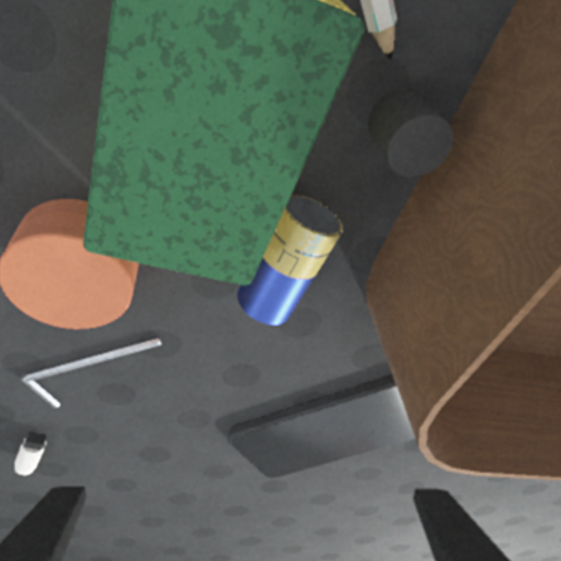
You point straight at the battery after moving 15 millimeters right and 21 millimeters up.
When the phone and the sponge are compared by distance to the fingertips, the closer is the sponge.
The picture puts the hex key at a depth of 236 millimeters.
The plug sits 231 millimeters from the gripper's fingertips.
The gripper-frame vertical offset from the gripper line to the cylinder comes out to 19 millimeters up.
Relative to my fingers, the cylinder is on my left.
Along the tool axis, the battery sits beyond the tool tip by 88 millimeters.
